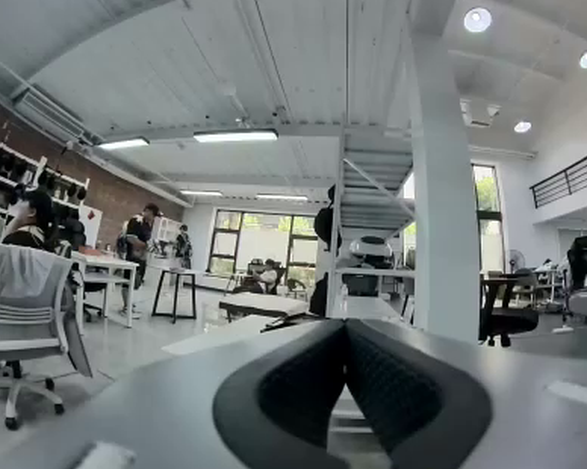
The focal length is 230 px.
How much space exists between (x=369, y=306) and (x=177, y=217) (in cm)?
539.2

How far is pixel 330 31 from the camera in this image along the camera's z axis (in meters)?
1.533

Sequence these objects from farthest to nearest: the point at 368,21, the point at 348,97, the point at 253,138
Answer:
the point at 253,138
the point at 348,97
the point at 368,21

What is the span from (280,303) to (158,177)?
505.8 cm

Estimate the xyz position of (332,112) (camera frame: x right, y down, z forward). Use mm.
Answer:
(453, -1586, 2684)

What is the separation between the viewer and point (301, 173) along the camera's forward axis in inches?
187.87

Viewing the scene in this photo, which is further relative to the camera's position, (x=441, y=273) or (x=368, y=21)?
(x=368, y=21)

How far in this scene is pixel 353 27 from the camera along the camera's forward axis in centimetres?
144.9

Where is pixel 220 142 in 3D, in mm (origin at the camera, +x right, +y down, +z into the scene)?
(-1344, -1583, 3891)

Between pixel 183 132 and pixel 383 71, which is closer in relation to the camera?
pixel 383 71

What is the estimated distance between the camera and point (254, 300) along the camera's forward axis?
223.1cm

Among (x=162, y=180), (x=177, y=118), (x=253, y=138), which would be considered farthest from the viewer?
(x=162, y=180)

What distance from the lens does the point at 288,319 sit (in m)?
0.800

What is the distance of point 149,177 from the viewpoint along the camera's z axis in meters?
5.442

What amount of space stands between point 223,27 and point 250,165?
3.086 m

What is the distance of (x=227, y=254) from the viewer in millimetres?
5489

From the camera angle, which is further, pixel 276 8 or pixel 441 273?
pixel 276 8

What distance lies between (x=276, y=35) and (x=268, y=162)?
2.802 meters

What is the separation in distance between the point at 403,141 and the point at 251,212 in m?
4.478

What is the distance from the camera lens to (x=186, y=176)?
5.419 meters

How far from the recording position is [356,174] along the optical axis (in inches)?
77.25

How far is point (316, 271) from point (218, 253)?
7.761 ft

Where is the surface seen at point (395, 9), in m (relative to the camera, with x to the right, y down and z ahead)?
(0.707, -1.778, 1.173)
